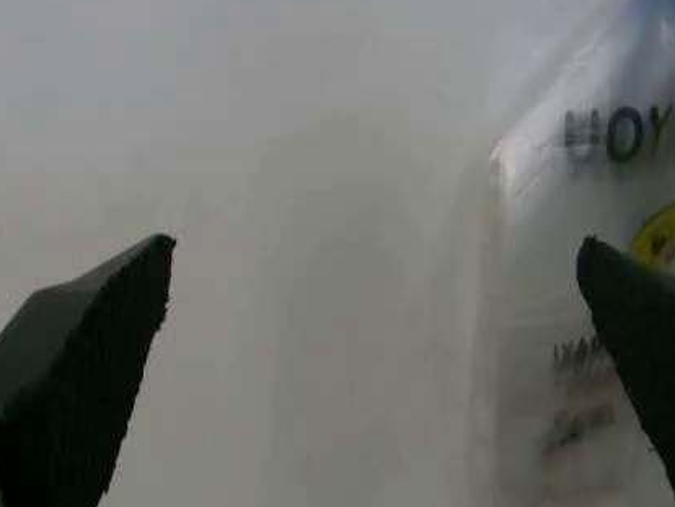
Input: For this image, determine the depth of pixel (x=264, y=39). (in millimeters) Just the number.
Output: 431
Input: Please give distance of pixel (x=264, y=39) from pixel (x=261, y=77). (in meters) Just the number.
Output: 0.023
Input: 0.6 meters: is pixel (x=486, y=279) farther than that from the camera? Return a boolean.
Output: false
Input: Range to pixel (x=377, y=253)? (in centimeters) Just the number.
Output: 47.0
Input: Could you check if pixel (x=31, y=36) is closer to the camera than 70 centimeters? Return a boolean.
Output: true
